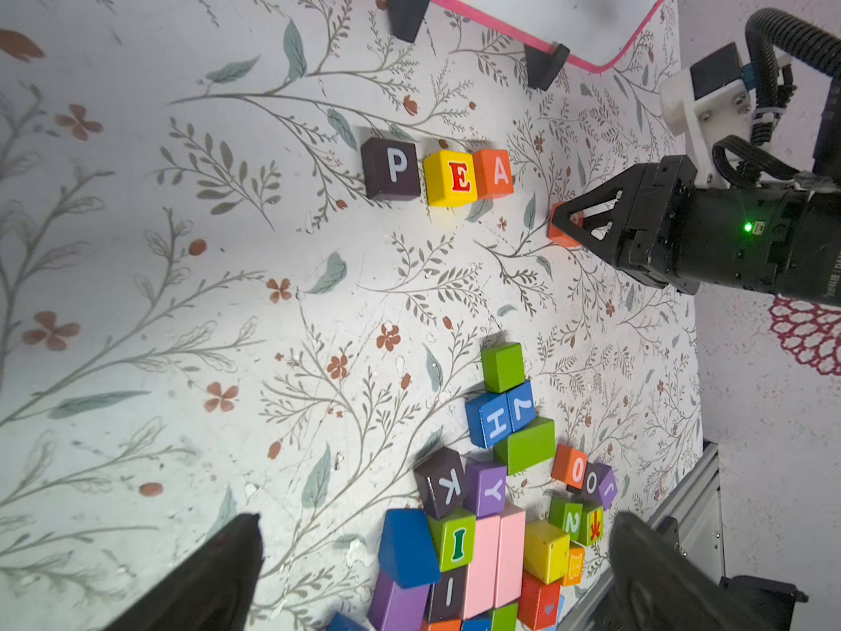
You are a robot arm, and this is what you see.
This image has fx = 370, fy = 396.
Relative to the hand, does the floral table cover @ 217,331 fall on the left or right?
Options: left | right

left

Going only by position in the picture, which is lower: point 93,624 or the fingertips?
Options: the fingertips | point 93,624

point 93,624

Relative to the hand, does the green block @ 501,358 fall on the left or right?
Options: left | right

right

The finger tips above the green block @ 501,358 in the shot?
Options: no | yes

no

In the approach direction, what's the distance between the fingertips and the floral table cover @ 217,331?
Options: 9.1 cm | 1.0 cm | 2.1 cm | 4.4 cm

9.1 cm

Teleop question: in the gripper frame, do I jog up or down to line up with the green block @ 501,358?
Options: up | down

down

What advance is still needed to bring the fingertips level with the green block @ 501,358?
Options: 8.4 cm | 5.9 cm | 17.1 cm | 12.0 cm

17.1 cm

